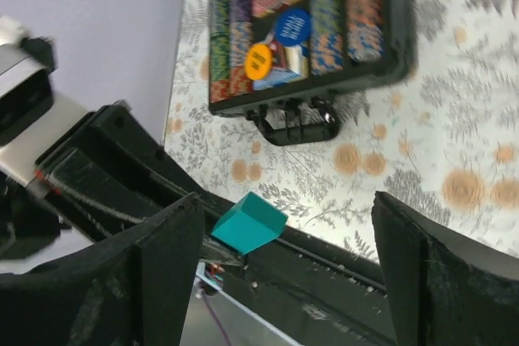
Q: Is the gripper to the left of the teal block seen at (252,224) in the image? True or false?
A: false
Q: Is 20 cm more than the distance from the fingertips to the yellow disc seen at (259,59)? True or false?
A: false
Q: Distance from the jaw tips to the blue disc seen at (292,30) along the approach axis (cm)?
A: The blue disc seen at (292,30) is 33 cm ahead.
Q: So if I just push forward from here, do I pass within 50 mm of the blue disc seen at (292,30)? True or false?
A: false
